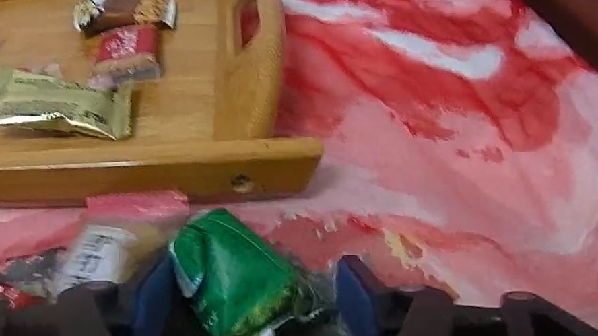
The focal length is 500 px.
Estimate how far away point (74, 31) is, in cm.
32.4
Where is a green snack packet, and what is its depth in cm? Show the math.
Location: (241, 288)
Edge pixels: (200, 216), (273, 333)
Size in the image = √((273 - 200)² + (333 - 216)²) = 138 px
Real size ≈ 4.0 cm
Distance from the camera = focal length · real size / size in the image = 500 · 4.0 / 138 = 14.5 cm
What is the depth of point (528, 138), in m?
0.246
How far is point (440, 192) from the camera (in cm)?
21.0
